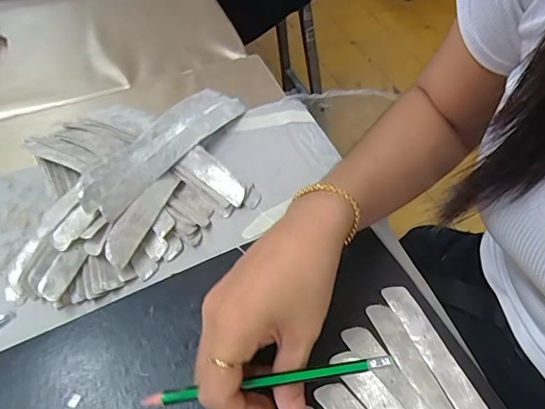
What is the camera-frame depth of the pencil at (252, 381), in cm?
25.4
